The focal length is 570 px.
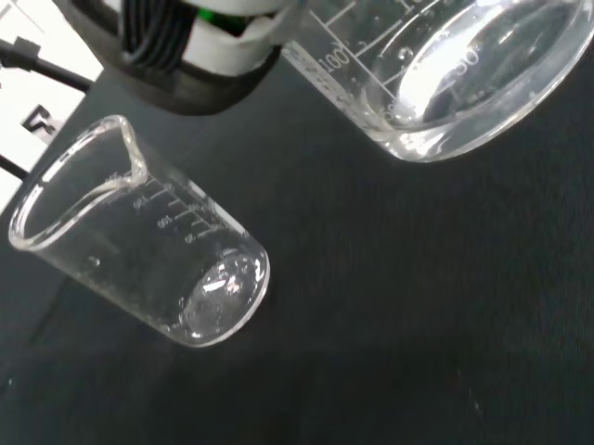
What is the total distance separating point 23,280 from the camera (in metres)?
0.44

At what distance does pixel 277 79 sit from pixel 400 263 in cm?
21.4

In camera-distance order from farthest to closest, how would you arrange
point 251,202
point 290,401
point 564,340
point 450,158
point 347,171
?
1. point 251,202
2. point 347,171
3. point 450,158
4. point 290,401
5. point 564,340

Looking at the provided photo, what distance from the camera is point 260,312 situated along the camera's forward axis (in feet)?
0.85

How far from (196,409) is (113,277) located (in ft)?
0.22

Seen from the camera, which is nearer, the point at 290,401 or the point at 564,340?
the point at 564,340

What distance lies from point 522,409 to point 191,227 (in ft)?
0.49

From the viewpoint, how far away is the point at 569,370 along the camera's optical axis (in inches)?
6.58

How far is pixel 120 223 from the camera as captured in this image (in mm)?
226

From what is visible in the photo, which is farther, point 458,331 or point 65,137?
point 65,137

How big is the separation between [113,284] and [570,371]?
0.17 m

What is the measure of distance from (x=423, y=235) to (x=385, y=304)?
33 mm

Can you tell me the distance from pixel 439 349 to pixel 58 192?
0.601ft

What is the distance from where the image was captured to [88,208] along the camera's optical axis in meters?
0.21

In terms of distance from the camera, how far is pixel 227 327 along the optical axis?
26.1 cm

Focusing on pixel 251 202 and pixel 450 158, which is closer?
pixel 450 158

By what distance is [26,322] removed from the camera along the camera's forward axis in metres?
0.39

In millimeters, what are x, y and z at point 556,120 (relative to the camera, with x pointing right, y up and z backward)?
(103, 41, -229)

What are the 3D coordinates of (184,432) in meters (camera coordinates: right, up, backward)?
(-0.049, -0.089, -0.241)

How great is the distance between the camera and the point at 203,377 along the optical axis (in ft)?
0.83

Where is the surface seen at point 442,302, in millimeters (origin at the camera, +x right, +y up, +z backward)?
(52, -29, -206)

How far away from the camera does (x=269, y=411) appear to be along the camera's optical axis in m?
0.22

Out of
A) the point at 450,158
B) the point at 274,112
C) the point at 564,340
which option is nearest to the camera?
the point at 564,340
